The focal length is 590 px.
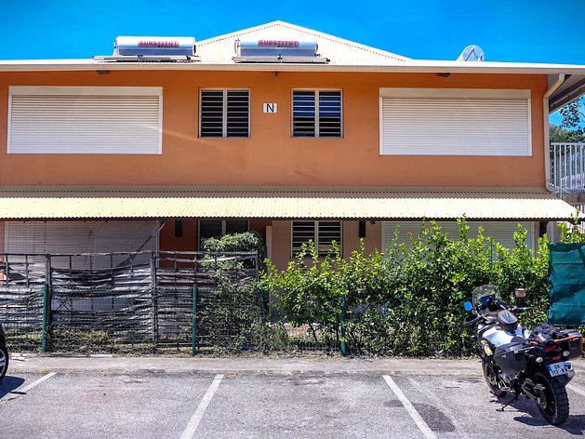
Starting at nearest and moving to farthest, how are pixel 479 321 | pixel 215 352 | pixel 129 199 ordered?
pixel 479 321 < pixel 215 352 < pixel 129 199

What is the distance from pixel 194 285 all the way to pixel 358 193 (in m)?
5.66

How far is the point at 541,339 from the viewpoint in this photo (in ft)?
22.0

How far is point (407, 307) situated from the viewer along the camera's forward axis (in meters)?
10.5

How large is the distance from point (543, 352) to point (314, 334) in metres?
4.69

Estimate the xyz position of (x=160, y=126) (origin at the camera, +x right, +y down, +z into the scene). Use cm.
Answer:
(-333, -233, 1476)

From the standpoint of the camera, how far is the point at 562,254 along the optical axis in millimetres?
10487

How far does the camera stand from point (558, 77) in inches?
584

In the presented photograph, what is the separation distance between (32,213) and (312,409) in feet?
29.2

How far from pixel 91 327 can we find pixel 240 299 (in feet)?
9.19

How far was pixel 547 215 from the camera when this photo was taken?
1368cm

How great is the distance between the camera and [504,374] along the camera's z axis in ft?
23.6

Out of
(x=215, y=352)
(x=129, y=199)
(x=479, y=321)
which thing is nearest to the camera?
(x=479, y=321)

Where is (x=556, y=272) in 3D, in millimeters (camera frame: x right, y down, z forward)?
(4624, 937, 10461)

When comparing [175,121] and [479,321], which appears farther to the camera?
[175,121]

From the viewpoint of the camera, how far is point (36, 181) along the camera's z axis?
1471 cm

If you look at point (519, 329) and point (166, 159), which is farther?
point (166, 159)

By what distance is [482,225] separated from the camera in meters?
15.2

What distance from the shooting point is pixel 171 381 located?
8766 mm

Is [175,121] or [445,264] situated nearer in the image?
[445,264]

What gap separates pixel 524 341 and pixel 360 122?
29.9 feet

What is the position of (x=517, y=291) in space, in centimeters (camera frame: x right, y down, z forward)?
(298, 96, 790)

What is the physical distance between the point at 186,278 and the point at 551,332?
619cm
